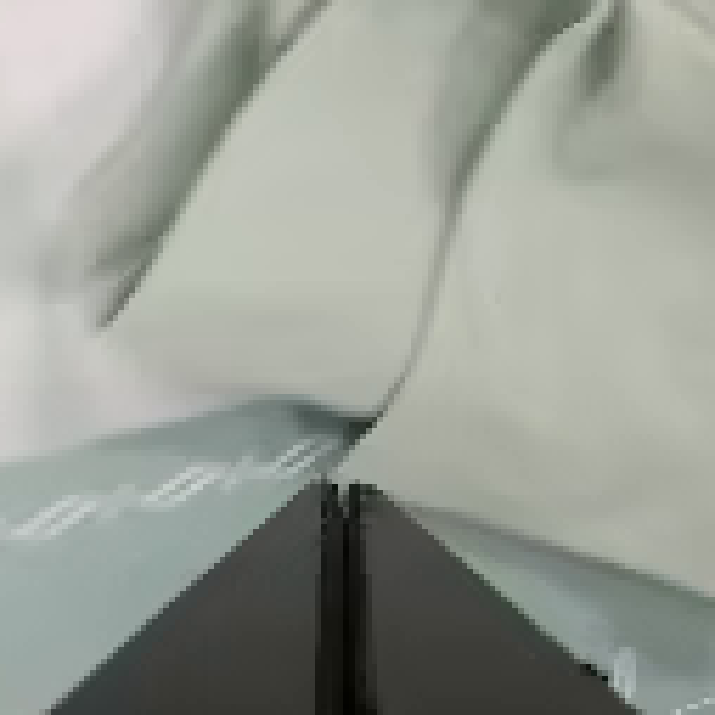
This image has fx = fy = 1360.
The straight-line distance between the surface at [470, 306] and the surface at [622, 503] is 8.2 centimeters.
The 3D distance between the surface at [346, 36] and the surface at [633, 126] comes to 9.5 centimeters.
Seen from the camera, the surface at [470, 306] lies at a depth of 39.2 centimeters.
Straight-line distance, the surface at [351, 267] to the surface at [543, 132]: 7.1 centimeters.
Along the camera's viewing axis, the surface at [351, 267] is 37.7 centimeters out.
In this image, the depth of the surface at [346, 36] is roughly 36.6 centimeters.
